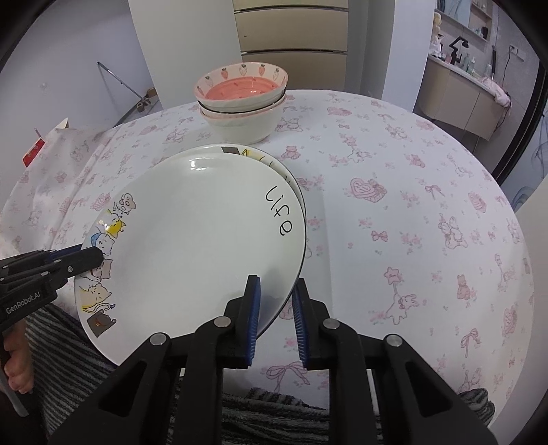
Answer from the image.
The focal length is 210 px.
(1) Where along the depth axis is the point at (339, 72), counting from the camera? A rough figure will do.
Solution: around 81 centimetres
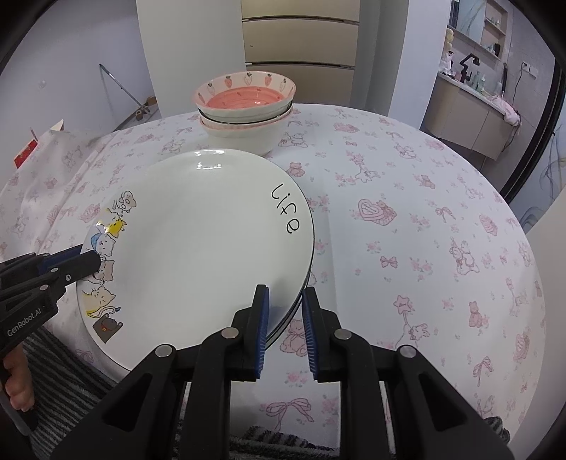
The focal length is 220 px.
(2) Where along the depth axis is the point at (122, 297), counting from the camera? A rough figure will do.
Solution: around 15 centimetres
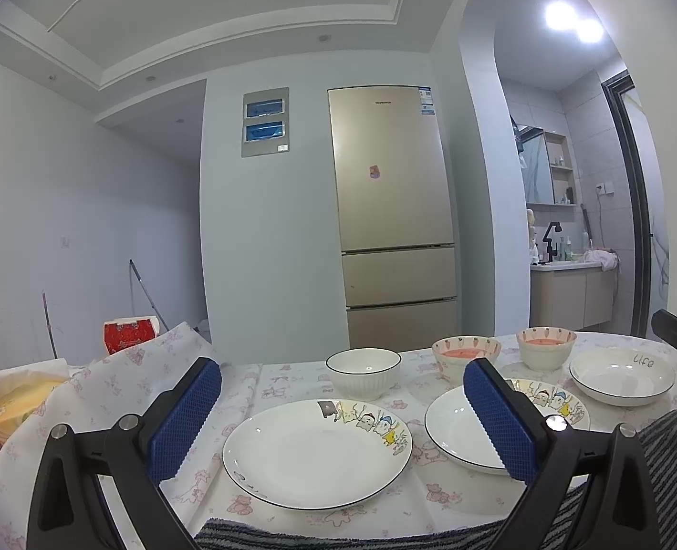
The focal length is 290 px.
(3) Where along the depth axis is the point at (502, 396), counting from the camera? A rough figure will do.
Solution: around 8 centimetres
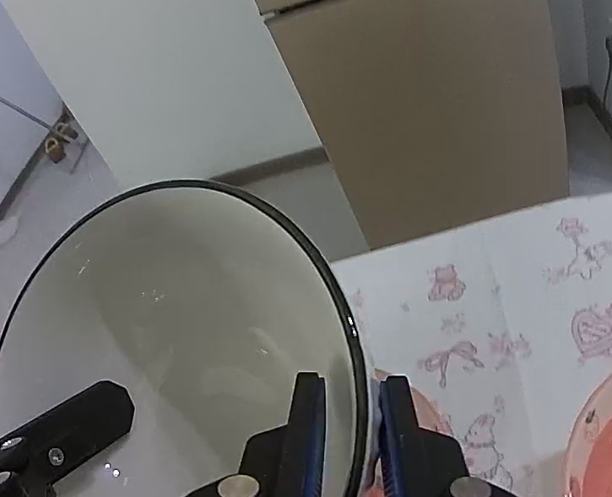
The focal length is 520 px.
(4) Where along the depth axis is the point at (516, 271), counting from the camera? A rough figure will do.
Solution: around 31 centimetres
